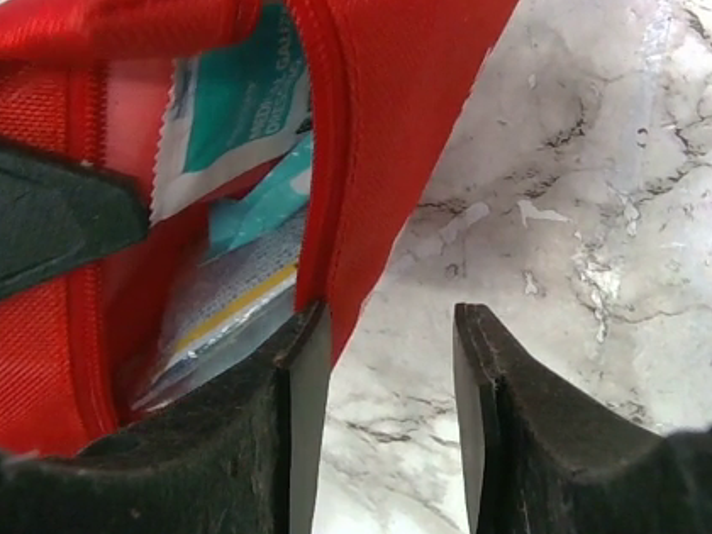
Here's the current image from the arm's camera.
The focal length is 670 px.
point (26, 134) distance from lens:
13.3 centimetres
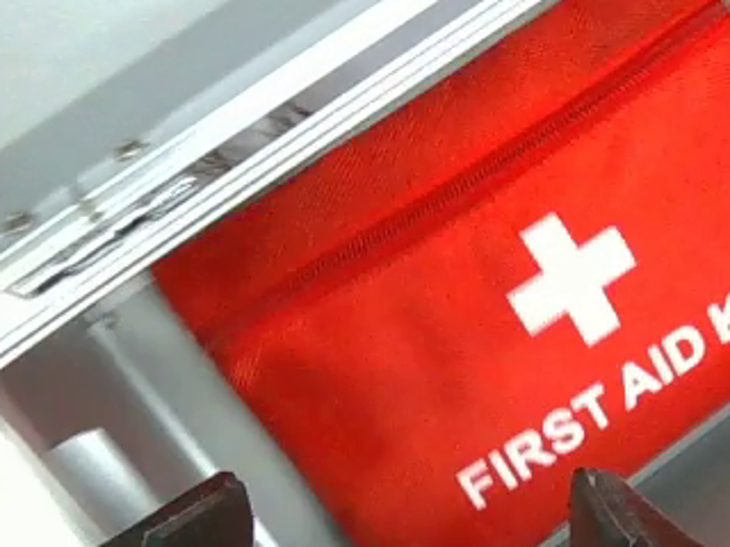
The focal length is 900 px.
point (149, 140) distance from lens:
15.2 centimetres
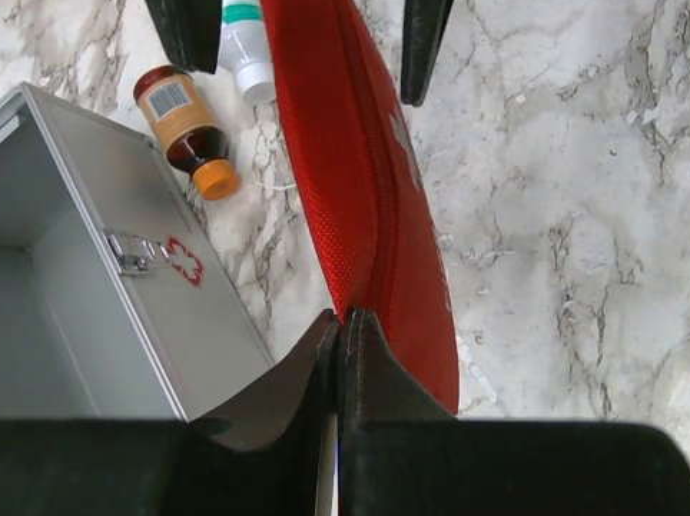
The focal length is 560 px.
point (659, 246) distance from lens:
31.8 centimetres
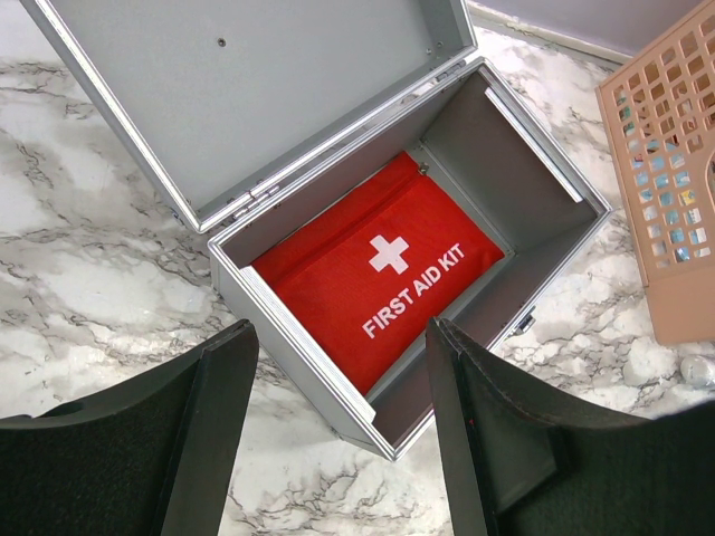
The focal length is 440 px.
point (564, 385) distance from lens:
41.9 centimetres
